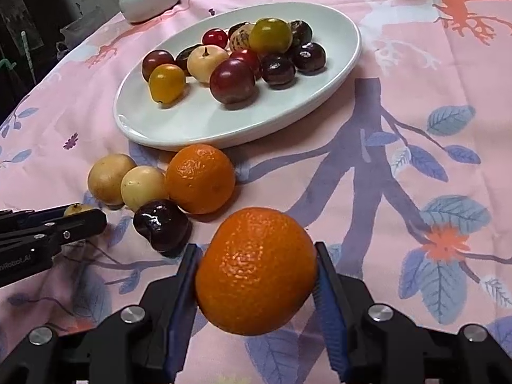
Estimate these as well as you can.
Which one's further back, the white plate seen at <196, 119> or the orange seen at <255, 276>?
The white plate.
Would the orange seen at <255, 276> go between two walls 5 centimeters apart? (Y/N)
Y.
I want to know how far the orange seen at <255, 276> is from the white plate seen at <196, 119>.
22.2 centimeters.
